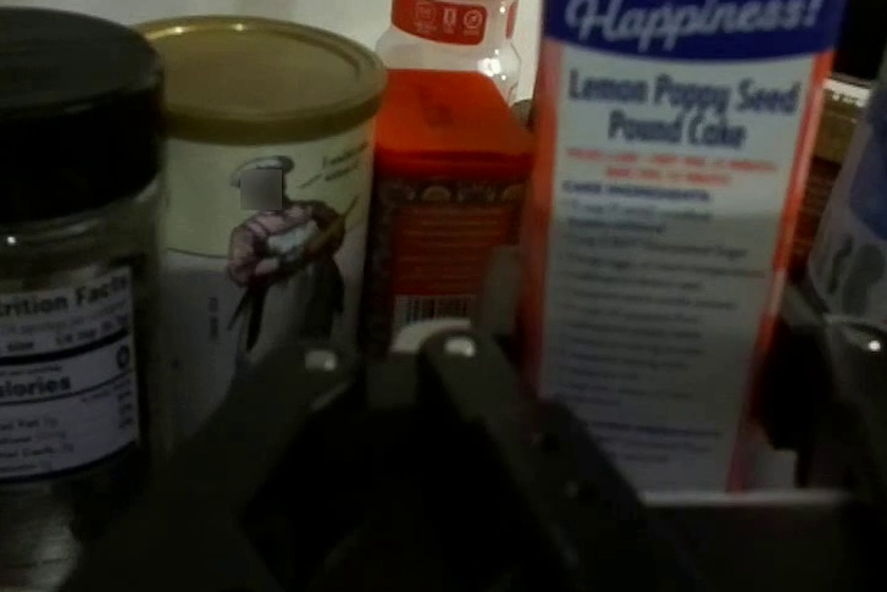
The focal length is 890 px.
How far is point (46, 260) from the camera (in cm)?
15.5
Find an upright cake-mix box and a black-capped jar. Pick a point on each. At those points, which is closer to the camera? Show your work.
Upright cake-mix box: at (688, 158), depth ≈ 11.7 cm
Black-capped jar: at (4, 304), depth ≈ 15.5 cm
Comparison: 11.7 < 15.5
Closer: upright cake-mix box
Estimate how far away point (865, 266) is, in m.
0.17
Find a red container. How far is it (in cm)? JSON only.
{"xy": [449, 230], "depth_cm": 25.1}
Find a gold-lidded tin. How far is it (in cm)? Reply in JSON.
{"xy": [266, 182], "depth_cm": 19.9}
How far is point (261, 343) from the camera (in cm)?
22.0
